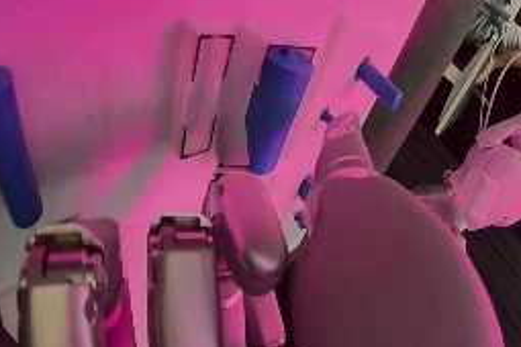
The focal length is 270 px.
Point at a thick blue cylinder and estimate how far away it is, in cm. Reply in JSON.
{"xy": [285, 72], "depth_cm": 13.1}
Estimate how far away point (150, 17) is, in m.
0.09
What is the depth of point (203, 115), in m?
0.13
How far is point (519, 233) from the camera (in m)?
1.95
